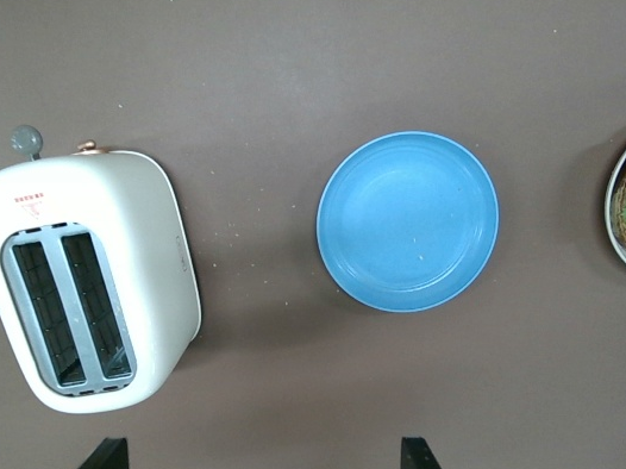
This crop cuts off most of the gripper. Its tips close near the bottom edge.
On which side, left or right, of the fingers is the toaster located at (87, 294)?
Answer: Left.
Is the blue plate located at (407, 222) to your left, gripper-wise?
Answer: No.
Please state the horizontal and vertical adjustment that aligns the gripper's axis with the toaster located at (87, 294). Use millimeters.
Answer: Left 171 mm, up 22 mm.
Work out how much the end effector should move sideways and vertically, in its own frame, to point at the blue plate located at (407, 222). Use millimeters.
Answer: Right 136 mm, up 88 mm.
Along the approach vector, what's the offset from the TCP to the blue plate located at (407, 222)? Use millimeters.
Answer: Roughly 366 mm.
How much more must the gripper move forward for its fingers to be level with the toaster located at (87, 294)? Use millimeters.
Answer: Roughly 239 mm.
